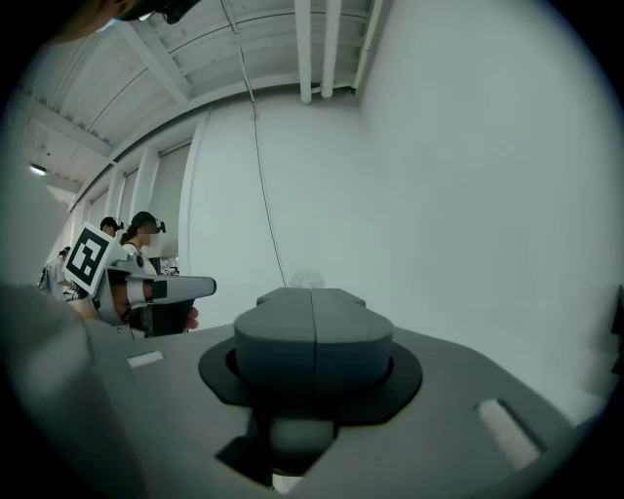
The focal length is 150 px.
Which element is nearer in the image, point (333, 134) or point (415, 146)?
point (415, 146)

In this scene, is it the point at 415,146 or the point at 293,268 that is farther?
the point at 293,268

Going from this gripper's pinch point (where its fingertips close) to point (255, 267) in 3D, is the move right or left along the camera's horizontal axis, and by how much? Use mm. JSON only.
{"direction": "left", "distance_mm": 367}

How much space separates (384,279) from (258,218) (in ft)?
3.041

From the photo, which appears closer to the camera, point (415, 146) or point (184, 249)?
point (415, 146)

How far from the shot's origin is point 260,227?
938 millimetres

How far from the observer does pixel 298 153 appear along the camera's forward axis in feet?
3.190

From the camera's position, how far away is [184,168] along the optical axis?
3.693 ft

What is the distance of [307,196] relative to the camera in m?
0.951

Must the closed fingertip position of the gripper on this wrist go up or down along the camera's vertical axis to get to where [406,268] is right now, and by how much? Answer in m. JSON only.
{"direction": "down", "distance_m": 0.079}

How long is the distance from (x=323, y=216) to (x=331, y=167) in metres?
0.372

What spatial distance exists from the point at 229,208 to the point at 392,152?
1.138m

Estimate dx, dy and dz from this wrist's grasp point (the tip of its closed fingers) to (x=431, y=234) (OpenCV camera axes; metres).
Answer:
(0.547, -0.105, 0.463)

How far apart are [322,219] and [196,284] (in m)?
0.843

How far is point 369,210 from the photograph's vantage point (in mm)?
940

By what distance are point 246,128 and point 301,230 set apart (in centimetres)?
103.3

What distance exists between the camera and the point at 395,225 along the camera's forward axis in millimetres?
850

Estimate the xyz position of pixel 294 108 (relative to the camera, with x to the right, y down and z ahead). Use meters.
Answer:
(-0.160, -1.191, 1.003)

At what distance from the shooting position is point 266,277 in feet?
2.999

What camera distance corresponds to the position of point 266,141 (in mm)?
981

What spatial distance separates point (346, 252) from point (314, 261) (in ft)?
0.696

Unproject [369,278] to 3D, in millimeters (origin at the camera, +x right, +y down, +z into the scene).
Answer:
(361, 211, 912)

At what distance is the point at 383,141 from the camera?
0.814 m

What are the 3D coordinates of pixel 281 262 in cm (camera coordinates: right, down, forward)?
(-20.4, 10.8, 92.2)

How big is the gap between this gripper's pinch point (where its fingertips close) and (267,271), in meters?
0.867
